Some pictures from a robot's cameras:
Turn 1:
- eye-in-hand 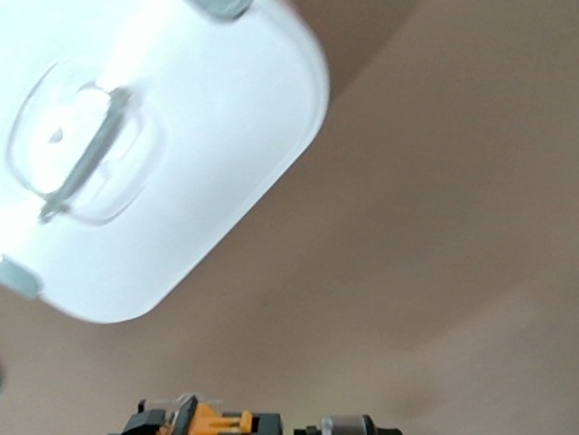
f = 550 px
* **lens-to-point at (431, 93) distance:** 0.509 meters
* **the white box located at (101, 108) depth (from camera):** 0.384 meters
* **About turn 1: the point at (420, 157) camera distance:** 0.546 meters
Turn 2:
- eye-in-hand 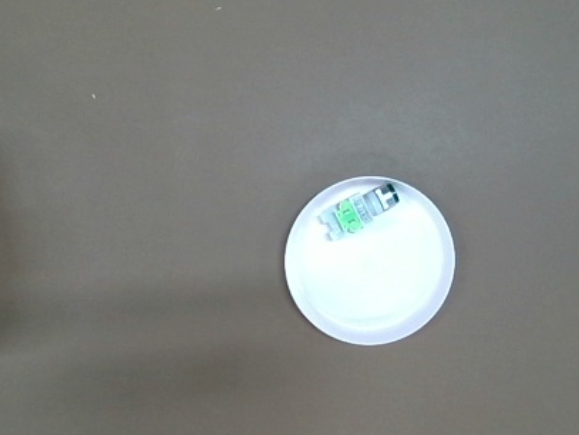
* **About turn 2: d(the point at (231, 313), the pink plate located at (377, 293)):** 0.166 meters
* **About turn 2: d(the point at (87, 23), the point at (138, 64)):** 0.071 meters
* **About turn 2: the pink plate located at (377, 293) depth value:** 0.611 meters
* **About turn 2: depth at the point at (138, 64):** 0.610 meters
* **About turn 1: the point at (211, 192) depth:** 0.417 meters
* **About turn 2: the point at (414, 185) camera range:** 0.610 meters
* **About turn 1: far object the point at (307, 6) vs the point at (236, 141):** the point at (307, 6)
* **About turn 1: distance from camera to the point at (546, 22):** 0.466 meters
